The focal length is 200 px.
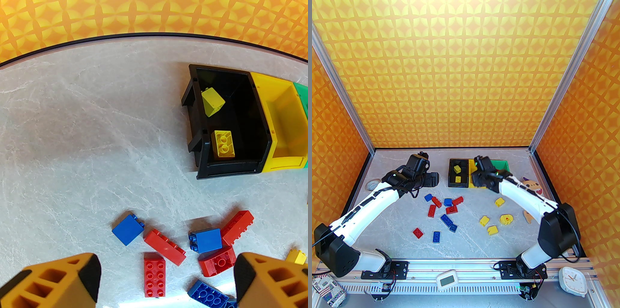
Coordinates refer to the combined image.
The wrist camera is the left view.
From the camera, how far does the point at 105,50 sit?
39.5cm

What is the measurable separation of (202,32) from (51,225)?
0.55m

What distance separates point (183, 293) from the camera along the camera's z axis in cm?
26.8

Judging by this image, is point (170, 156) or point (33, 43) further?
point (33, 43)

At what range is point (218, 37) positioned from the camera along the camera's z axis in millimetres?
463

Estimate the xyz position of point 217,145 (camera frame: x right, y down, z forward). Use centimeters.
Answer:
(10.4, -1.4, 32.2)

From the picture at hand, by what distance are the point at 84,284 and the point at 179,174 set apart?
0.889 feet

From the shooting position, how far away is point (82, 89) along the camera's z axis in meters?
0.36

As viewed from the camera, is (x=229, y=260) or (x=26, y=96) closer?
(x=229, y=260)

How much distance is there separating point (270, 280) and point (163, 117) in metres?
0.32

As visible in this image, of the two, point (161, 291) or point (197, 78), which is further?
point (197, 78)

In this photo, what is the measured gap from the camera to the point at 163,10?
370 mm

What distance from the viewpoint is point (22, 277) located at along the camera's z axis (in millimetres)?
54

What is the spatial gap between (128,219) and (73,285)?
0.23 metres

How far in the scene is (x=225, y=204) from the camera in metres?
0.32

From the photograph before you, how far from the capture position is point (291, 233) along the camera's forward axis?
312 millimetres

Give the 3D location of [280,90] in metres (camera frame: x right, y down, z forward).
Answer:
(0.268, -0.140, 0.352)
